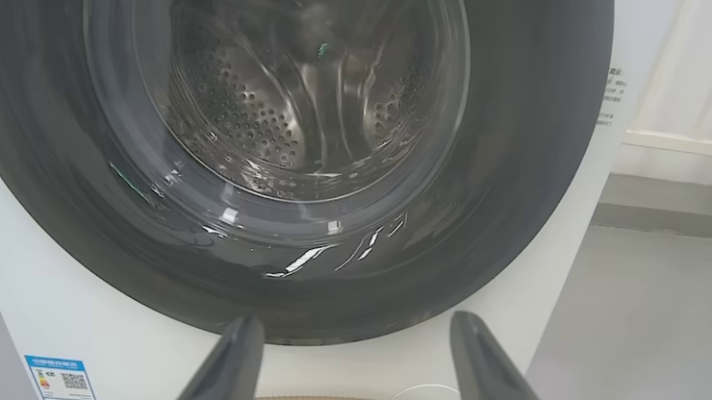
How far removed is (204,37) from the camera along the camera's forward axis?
39.4 centimetres

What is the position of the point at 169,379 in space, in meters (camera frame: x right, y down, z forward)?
(-0.209, 0.202, 0.524)

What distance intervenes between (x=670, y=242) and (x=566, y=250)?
0.911 m

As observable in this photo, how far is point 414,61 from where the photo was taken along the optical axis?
378mm

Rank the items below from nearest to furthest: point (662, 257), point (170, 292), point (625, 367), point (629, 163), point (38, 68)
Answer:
point (38, 68) < point (170, 292) < point (625, 367) < point (662, 257) < point (629, 163)

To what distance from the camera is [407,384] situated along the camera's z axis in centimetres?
53.3

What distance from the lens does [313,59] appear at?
399 millimetres

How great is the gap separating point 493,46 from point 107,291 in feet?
1.341

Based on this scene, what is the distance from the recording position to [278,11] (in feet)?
1.252

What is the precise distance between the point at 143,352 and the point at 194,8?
1.148 feet

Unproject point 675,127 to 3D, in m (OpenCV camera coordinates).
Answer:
(0.825, -0.188, 1.221)

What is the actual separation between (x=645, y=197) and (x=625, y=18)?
1.042 m

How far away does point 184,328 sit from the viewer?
0.487 m

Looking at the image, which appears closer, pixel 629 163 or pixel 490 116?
pixel 490 116

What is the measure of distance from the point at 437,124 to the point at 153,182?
0.794 ft

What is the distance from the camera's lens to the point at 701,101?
1185mm

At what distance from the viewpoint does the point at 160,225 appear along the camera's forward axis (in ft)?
1.345

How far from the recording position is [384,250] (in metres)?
0.412

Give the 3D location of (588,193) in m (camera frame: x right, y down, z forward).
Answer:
(0.204, -0.005, 0.417)

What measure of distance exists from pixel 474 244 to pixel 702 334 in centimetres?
73.7

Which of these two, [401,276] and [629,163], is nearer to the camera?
[401,276]

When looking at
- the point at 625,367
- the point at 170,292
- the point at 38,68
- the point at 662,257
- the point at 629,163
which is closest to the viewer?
the point at 38,68

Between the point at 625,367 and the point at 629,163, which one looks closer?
the point at 625,367
